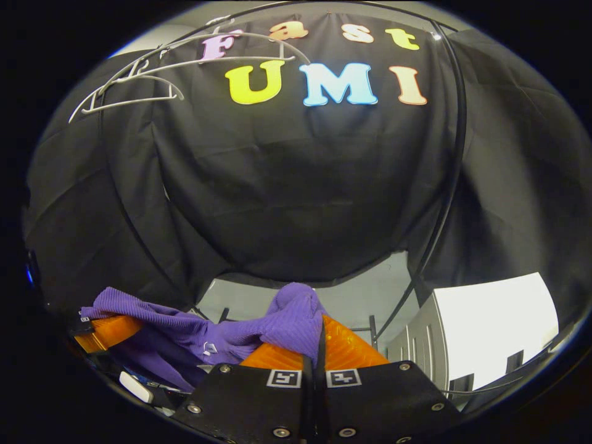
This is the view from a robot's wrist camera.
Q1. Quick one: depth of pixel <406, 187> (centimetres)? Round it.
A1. 104

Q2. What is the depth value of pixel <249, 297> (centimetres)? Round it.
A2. 111

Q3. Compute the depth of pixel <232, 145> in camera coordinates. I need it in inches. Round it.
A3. 39

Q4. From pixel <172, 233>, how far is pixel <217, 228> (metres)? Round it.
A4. 0.30

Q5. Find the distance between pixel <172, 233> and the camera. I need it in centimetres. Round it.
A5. 108

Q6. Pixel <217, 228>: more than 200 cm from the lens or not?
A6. no

